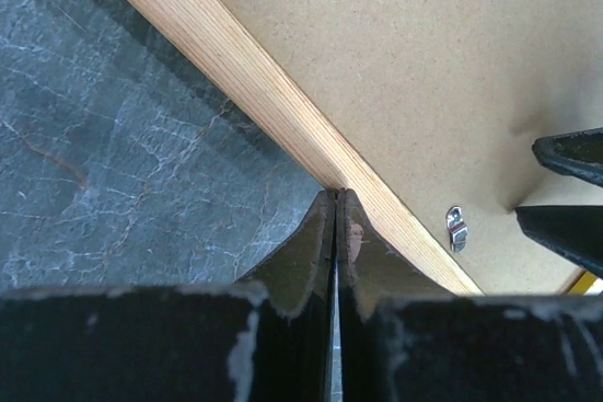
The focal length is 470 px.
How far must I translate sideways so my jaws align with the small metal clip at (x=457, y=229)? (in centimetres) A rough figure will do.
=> 5 cm to the right
